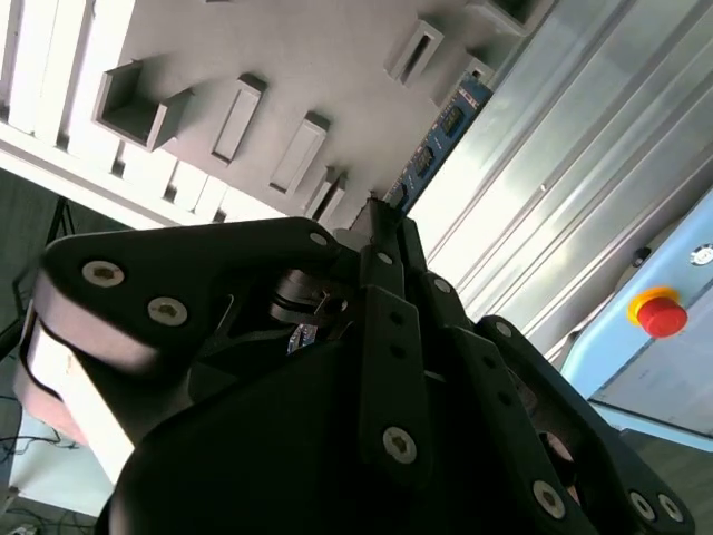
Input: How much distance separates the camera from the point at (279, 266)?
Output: roughly 105 millimetres
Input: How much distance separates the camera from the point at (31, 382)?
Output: roughly 84 millimetres
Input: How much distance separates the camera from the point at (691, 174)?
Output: roughly 313 millimetres
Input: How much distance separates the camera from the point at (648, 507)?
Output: roughly 84 millimetres
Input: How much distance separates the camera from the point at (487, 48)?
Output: roughly 268 millimetres
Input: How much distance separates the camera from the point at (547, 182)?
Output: roughly 320 millimetres
